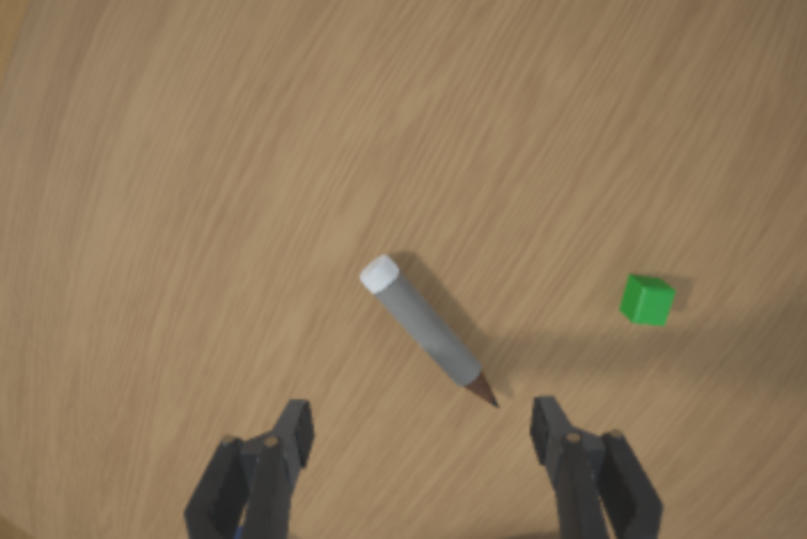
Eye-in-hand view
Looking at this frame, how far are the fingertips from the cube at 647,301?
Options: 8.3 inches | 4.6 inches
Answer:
4.6 inches
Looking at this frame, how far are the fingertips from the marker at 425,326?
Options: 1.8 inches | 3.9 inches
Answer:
1.8 inches
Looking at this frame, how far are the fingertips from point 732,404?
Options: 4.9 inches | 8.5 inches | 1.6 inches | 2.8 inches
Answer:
8.5 inches
